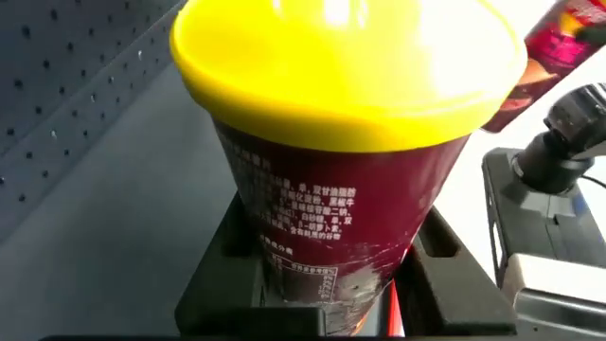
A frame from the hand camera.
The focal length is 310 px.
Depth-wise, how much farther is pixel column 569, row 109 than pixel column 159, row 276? 18.8 cm
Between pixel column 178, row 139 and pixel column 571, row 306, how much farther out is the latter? 8.4 cm
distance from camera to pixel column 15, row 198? 23.0 cm
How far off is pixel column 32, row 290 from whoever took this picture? 21.2 cm
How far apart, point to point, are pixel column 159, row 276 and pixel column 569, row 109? 52.9 cm
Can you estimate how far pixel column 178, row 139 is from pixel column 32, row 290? 16.2 cm
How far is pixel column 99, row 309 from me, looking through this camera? 21.0 cm
